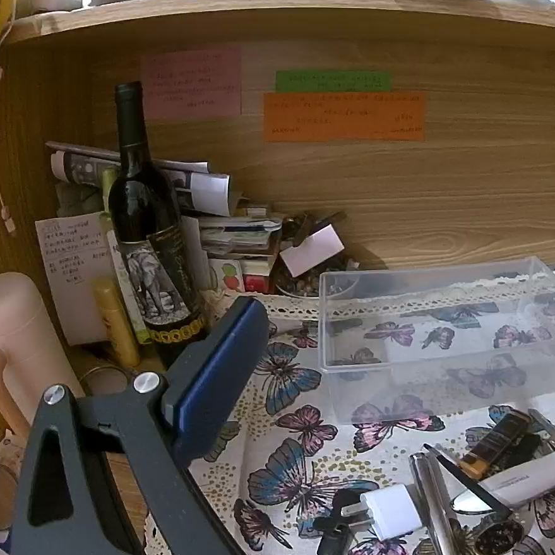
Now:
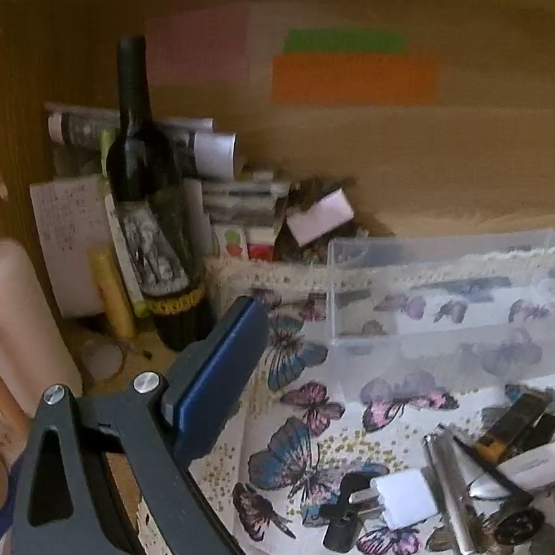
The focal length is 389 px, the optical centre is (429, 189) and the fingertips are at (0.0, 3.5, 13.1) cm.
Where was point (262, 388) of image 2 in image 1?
[261, 412]
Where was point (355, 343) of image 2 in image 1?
[347, 369]
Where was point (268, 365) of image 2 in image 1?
[265, 391]
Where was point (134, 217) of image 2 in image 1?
[136, 254]
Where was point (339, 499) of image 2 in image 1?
[332, 513]
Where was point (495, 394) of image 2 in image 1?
[479, 416]
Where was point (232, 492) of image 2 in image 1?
[233, 507]
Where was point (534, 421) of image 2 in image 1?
[516, 440]
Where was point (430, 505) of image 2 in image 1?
[415, 519]
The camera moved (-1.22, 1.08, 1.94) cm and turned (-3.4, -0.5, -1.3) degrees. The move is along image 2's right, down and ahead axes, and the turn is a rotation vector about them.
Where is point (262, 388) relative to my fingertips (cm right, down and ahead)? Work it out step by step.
In image 1: (261, 412)
Lens distortion: too large to triangulate
Estimated depth ≈ 27.4 cm
Right of the camera ≈ -14.0 cm
Down from the camera ≈ 16.8 cm
From the fingertips = (right, down, depth) − fingertips = (-14.0, 16.8, 27.4) − (0.0, 3.5, 13.1) = (-14.0, 13.3, 14.3) cm
Between the fingers? no
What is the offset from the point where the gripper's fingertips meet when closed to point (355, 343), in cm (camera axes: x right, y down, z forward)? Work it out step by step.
In image 1: (347, 369)
Lens distortion: too large to triangulate
Estimated depth ≈ 25.1 cm
Right of the camera ≈ -5.1 cm
Down from the camera ≈ 10.7 cm
From the fingertips = (right, down, depth) − fingertips = (-5.1, 10.7, 25.1) − (0.0, 3.5, 13.1) = (-5.1, 7.2, 12.0) cm
Between the fingers? no
